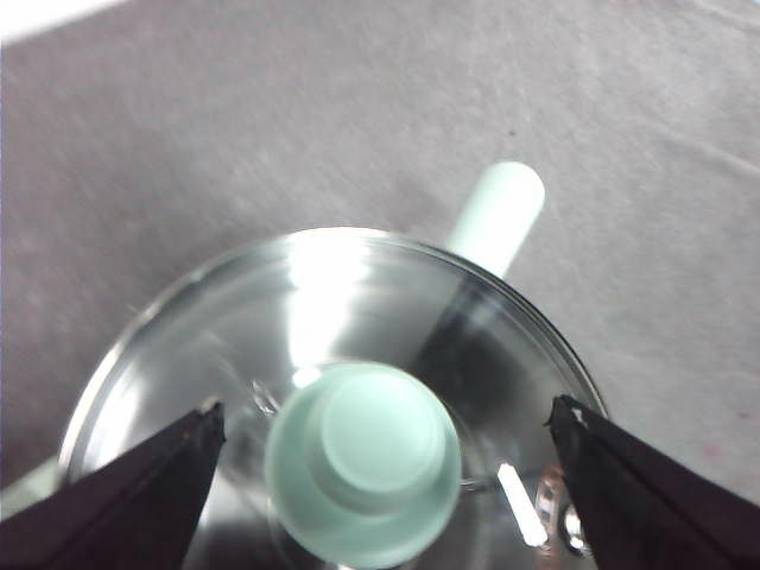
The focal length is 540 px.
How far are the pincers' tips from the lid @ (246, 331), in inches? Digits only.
3.0

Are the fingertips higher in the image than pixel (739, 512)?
yes

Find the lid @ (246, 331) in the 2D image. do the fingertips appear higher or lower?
lower

